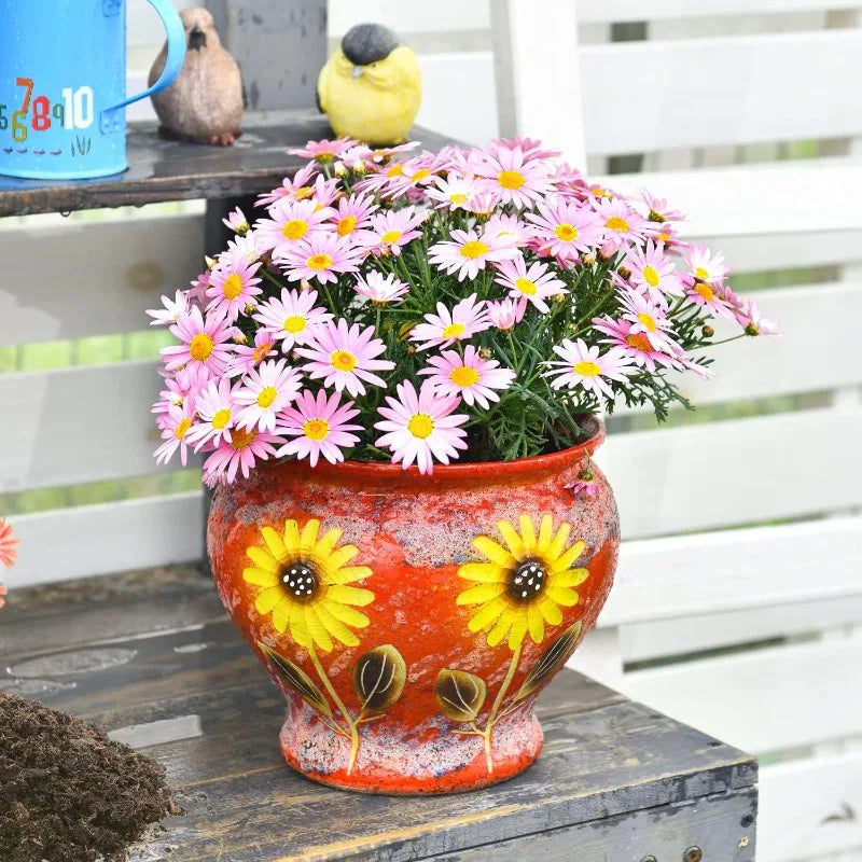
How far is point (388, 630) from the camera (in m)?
1.524
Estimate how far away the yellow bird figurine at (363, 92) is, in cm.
169.7
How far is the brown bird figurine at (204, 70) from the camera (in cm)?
171.6
